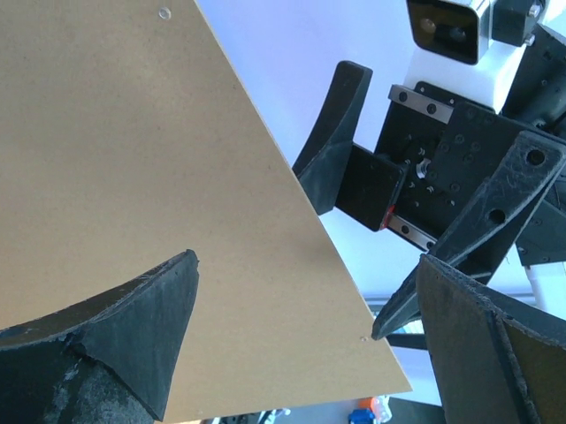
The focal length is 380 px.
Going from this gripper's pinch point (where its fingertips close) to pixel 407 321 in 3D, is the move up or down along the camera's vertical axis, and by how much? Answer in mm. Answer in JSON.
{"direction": "down", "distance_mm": 35}

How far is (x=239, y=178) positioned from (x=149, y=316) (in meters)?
0.094

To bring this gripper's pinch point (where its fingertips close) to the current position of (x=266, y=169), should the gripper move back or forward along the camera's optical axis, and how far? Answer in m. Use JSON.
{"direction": "forward", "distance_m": 0.032}

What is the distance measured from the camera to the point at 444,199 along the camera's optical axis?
0.769ft

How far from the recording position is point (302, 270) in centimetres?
21.6

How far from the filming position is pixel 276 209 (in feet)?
0.634

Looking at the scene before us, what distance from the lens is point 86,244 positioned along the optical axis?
0.235 meters

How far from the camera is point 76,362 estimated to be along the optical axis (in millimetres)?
73

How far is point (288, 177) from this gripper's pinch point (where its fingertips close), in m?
0.048

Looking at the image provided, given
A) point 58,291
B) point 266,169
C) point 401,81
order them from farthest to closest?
point 401,81 → point 58,291 → point 266,169

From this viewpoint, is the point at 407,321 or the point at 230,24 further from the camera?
the point at 230,24

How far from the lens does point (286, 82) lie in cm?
60.3

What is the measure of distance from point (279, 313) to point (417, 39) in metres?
0.184

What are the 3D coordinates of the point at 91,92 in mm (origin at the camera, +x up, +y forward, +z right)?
(53, 173, -84)

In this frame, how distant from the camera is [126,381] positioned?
92mm

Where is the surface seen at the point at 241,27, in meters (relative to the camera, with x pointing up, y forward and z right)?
(0.270, 0.565, -0.059)

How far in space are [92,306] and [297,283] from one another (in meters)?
0.142

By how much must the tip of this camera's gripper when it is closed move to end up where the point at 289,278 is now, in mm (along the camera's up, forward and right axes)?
(-20, 73, -5)

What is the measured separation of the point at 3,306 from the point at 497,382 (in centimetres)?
33.2

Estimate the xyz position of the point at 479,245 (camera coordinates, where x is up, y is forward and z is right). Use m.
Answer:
(-0.018, 0.196, 0.105)

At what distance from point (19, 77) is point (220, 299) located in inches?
6.11

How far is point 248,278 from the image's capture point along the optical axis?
22.8cm

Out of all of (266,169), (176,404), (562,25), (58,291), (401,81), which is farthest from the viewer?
(401,81)

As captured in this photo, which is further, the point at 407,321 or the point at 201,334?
the point at 201,334

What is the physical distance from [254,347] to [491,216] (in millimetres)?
182

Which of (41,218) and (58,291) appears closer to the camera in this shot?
(41,218)

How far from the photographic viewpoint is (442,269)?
0.391 ft
